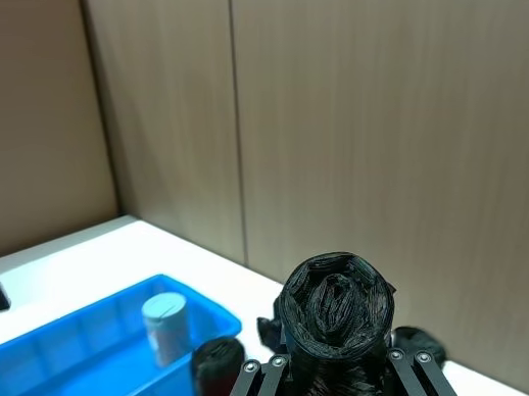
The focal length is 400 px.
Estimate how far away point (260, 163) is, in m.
0.629
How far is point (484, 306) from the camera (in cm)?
47.8
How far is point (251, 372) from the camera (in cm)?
14.1
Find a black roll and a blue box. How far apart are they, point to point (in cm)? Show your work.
Black roll: pixel (337, 304), depth ≈ 13.1 cm
Blue box: pixel (83, 383), depth ≈ 47.3 cm
Offset in the image plane ≈ 34.4 cm
Depth offset = 47.3 - 13.1 = 34.2 cm
Distance = √(offset in the image plane² + depth offset²) = √(34.4² + 34.2²) = 48.5 cm
